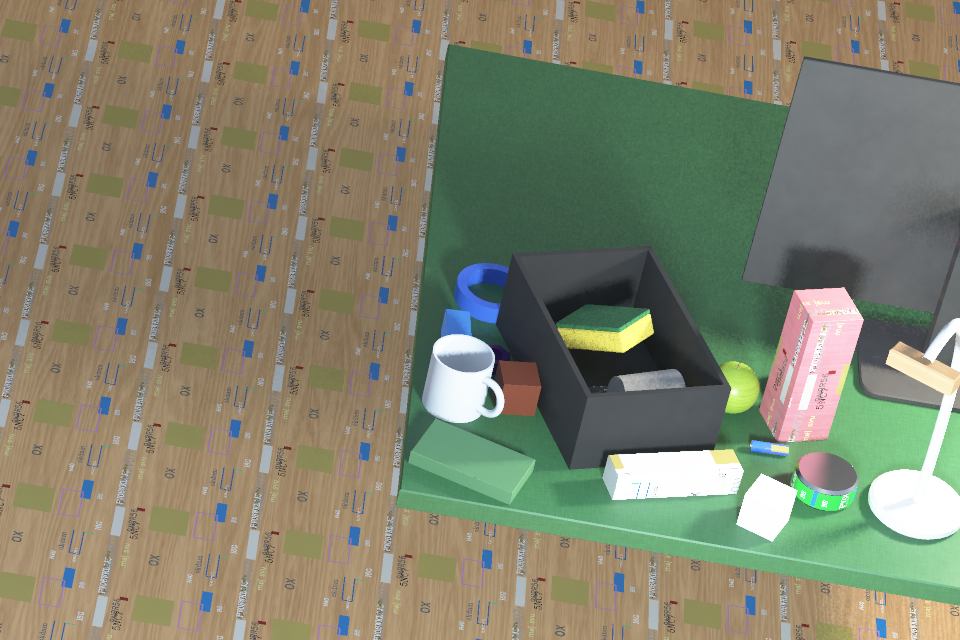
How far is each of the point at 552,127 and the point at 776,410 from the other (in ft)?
2.272

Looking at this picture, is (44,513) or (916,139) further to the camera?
(44,513)

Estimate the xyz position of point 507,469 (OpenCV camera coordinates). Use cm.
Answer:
(3.5, 19.0, 494.9)

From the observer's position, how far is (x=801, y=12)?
24.408 feet

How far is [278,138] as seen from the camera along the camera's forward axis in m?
6.795

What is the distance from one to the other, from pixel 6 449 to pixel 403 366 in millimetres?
707

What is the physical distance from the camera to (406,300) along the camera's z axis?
6.493m

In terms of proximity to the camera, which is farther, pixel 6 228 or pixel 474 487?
pixel 6 228

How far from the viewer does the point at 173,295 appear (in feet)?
20.958

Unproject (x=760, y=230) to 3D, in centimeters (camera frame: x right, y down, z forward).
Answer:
(37.3, -11.9, 518.0)

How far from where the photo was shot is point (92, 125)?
264.71 inches

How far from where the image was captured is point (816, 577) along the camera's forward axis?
195.32 inches

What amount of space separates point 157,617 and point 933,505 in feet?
4.255

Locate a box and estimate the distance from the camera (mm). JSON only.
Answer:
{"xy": [672, 474], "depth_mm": 4972}

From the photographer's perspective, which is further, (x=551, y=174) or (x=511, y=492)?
(x=551, y=174)

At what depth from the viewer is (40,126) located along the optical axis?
21.960 ft

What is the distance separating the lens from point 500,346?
5149 mm

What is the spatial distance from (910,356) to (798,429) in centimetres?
39.8
